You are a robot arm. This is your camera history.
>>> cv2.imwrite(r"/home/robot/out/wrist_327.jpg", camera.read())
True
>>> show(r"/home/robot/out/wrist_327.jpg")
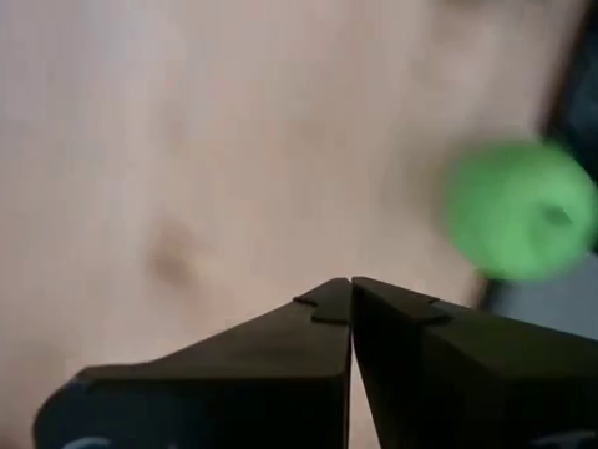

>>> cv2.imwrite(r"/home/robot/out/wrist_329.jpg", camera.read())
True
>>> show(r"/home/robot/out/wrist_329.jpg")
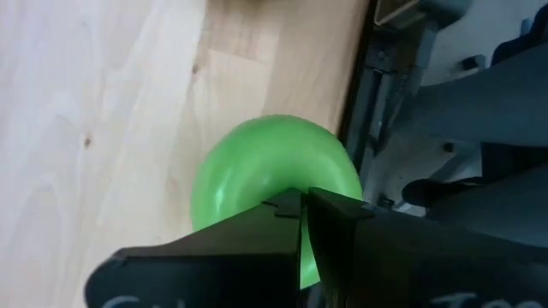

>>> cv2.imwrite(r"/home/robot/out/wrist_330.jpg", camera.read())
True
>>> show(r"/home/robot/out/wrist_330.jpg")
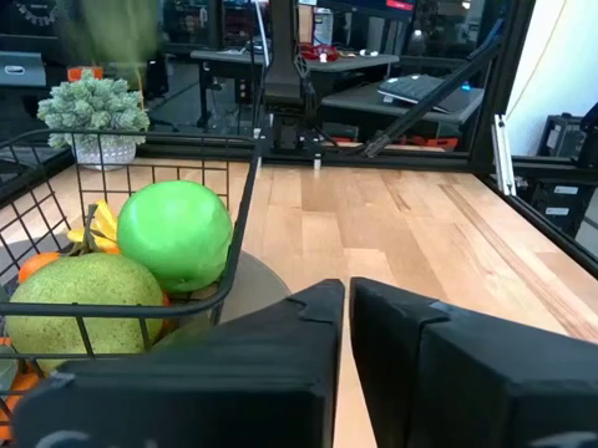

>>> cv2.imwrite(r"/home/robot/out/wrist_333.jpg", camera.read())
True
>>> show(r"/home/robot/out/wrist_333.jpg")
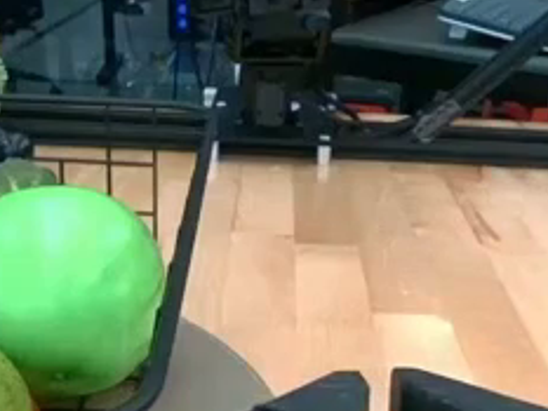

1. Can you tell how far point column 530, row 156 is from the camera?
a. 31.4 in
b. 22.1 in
a
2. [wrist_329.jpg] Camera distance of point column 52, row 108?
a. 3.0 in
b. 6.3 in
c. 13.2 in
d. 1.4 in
b
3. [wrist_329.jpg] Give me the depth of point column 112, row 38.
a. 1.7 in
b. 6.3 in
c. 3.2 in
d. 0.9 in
b
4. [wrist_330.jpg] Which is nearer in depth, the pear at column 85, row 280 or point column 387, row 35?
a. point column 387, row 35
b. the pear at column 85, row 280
b
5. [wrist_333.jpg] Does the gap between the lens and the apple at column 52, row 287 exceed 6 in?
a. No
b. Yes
b
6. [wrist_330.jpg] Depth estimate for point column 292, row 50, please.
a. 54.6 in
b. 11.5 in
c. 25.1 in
c
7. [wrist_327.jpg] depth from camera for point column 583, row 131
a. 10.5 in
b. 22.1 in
a
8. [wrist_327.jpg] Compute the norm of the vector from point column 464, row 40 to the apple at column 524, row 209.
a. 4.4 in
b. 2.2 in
a
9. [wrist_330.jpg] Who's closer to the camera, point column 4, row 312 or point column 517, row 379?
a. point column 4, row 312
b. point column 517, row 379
b
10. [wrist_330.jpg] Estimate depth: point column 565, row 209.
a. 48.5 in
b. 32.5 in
b
